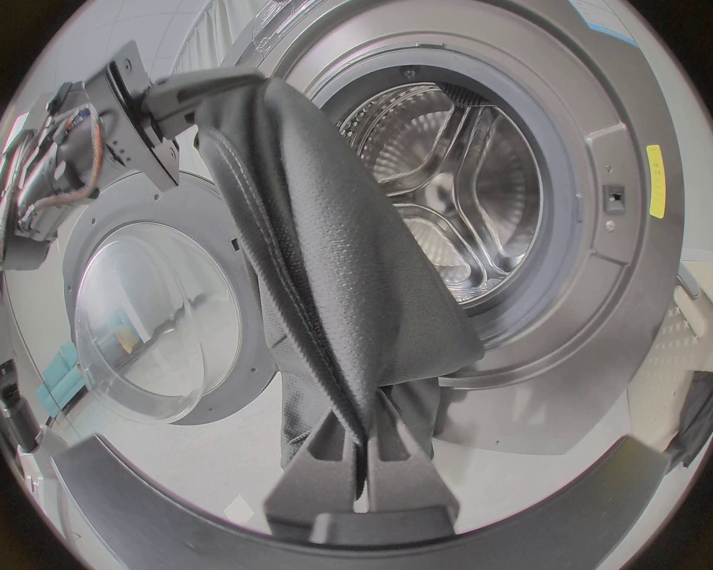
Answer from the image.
Let me know the depth of the point at (x=225, y=301). -> 25.8 cm
Work out which of the point at (x=204, y=252) and the point at (x=424, y=165) is closer to the camera. -> the point at (x=204, y=252)
Okay, the point at (x=506, y=373) versus the point at (x=531, y=230): which one's closer to the camera? -> the point at (x=506, y=373)
Give me the depth of the point at (x=455, y=205). -> 37.7 cm
How far does the point at (x=197, y=183) lie from the point of view of this shot? -> 20.4 cm
Tell me the distance between the point at (x=424, y=165) and the point at (x=455, y=205). -> 11.2 cm
how far between the point at (x=225, y=301) and the point at (x=204, y=252) -> 7.8 cm
